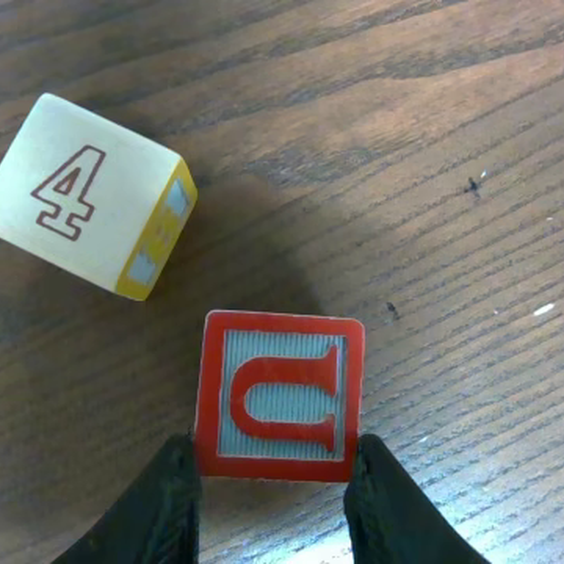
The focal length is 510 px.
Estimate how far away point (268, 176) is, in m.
0.128
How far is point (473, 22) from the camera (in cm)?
13.4
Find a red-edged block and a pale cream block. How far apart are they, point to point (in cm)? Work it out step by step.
Red-edged block: pixel (279, 384), depth ≈ 9.1 cm
Pale cream block: pixel (91, 195), depth ≈ 9.5 cm
Offset across the image ≈ 4.9 cm
Depth offset = 9.5 - 9.1 = 0.4 cm
Straight-line distance = √(offset across the image² + depth offset²) = √(4.9² + 0.4²) = 4.9 cm
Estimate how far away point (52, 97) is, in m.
0.098
